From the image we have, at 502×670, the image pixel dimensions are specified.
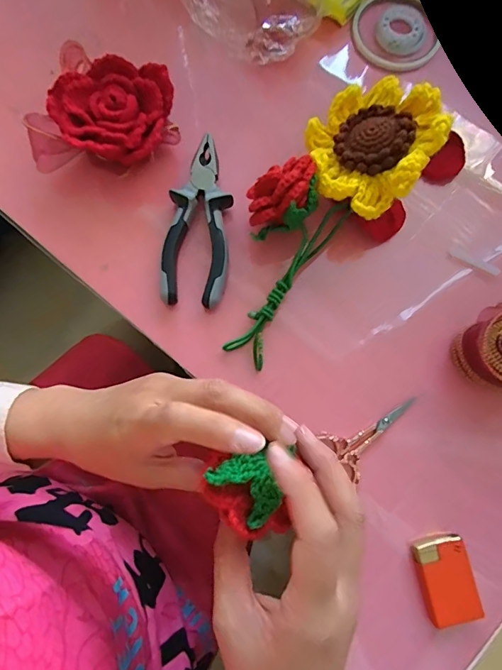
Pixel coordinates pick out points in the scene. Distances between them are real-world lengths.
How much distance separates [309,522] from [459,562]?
19.4cm

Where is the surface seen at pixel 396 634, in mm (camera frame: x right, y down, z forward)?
(120, 247, 334)

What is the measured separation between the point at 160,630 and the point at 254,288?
0.371m

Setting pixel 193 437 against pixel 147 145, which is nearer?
pixel 193 437

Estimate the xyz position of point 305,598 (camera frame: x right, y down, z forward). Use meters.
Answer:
(0.025, 0.120, 0.184)

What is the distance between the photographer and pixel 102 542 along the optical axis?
37.4cm

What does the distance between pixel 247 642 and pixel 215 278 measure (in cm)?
24.2

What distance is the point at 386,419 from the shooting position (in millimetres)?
332

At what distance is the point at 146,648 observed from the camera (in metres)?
0.354

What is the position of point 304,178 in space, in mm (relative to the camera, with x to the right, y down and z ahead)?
(41, -119, 307)

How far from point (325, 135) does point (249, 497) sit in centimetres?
29.5

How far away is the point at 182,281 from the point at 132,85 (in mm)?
171

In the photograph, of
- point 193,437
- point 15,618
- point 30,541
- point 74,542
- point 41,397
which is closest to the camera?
point 193,437

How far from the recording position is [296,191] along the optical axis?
11.86 inches

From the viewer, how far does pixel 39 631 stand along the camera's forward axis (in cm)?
21.6

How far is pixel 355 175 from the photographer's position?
1.046 feet

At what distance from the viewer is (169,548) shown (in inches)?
19.04

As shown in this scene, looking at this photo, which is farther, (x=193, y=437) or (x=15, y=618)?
(x=15, y=618)

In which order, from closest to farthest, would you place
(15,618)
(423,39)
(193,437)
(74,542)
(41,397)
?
(193,437)
(15,618)
(41,397)
(74,542)
(423,39)

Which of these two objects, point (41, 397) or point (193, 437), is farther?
point (41, 397)

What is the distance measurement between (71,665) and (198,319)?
0.242 metres

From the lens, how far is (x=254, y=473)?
0.695ft

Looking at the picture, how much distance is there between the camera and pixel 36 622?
218 mm
